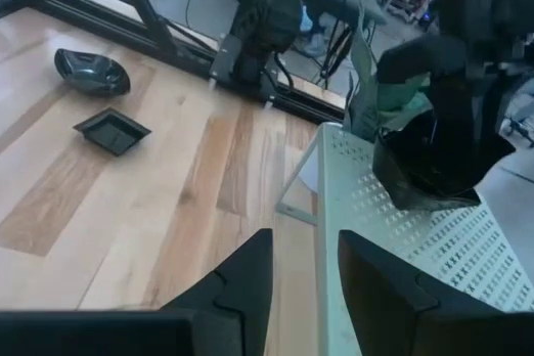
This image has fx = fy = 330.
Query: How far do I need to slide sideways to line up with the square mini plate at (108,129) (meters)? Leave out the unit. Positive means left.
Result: 0.213
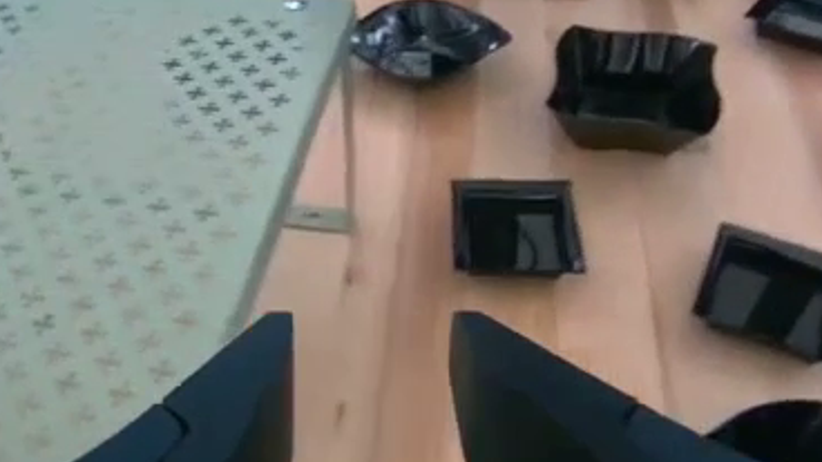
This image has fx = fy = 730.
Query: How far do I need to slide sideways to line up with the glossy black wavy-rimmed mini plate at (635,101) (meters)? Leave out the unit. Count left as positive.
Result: -0.177
